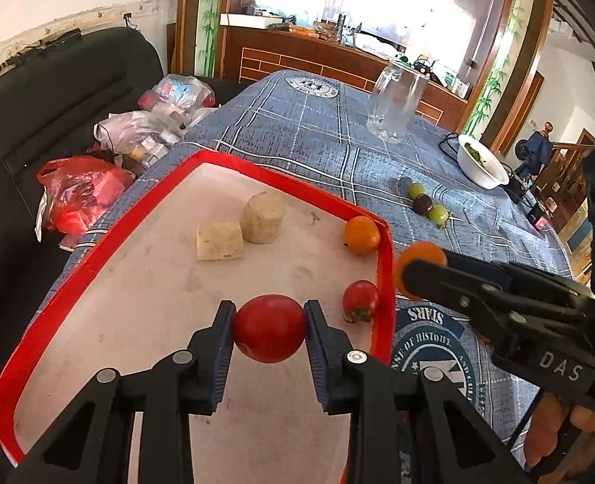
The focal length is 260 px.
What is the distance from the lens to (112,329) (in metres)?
0.13

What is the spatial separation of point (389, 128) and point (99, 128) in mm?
821

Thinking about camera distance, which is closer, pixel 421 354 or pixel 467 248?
pixel 421 354

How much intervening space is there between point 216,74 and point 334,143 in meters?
1.17

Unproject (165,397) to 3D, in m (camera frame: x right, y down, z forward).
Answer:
(-0.035, 0.043, 0.055)

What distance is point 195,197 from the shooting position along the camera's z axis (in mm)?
223

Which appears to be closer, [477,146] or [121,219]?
[121,219]

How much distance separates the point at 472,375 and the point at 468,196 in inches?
11.22

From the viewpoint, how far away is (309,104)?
457 mm

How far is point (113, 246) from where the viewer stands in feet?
0.50

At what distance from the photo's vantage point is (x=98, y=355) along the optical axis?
11.5 cm

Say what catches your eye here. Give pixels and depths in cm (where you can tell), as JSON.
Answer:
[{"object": "red-rimmed tray", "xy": [83, 268], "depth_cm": 12.5}, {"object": "red tomato", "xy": [269, 334], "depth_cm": 9.8}, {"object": "small tomato", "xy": [360, 300], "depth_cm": 17.9}, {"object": "white bowl", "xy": [482, 162]}]

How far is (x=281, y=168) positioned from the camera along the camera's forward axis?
0.29 metres

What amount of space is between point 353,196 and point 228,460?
286mm

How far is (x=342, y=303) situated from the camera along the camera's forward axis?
7.37 inches

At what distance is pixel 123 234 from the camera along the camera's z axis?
0.528 feet

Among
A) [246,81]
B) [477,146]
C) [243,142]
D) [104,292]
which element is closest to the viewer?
[104,292]

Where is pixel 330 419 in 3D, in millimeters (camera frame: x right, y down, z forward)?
(25, 114, 140)
